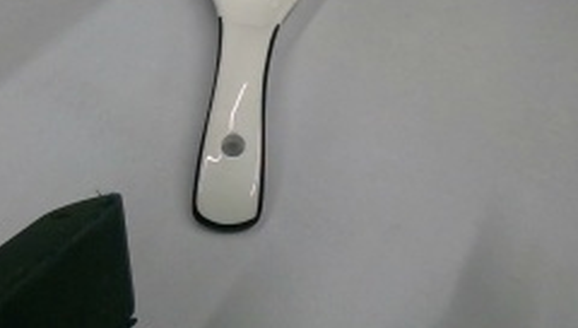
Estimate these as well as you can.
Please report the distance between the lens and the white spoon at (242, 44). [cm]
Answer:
About 15.7cm.
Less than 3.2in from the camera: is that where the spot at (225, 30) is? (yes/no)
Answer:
no
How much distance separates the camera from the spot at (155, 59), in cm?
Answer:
Maybe 16.9cm.
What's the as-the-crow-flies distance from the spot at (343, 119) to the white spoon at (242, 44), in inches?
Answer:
Best guess: 1.5in.
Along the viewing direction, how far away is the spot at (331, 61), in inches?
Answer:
About 6.9in from the camera.
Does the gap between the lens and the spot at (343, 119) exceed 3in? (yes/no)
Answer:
yes
